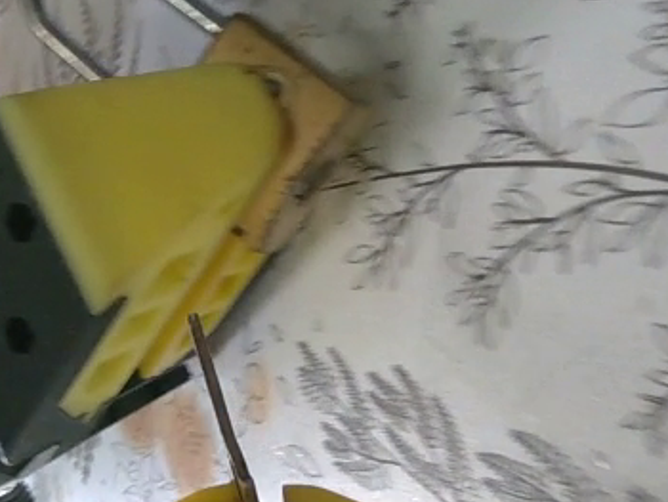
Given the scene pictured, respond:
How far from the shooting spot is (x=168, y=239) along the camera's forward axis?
0.344 ft

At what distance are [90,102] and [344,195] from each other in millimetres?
52

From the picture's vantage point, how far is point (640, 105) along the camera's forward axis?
93 millimetres

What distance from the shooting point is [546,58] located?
103 millimetres

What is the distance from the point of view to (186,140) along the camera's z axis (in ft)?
0.353

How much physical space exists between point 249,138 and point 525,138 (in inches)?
1.55

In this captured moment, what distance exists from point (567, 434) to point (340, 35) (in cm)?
8.0

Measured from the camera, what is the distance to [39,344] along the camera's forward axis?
0.107m

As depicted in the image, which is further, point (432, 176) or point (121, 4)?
point (121, 4)

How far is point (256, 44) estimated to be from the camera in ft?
0.374

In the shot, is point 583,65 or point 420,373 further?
point 420,373

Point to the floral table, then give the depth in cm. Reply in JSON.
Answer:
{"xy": [594, 361], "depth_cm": 9.8}

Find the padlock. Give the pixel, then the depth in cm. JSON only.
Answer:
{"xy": [306, 113], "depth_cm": 11.3}

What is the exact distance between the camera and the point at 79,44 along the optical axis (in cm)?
26.6

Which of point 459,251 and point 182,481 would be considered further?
point 182,481

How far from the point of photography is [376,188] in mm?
132

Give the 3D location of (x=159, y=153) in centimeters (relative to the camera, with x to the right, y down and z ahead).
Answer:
(-2.5, -1.4, 10.6)

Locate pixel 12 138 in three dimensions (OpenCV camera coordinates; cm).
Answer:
(-4.6, -1.6, 10.2)

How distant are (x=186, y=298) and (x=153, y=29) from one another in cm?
10.8

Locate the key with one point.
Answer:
(228, 426)
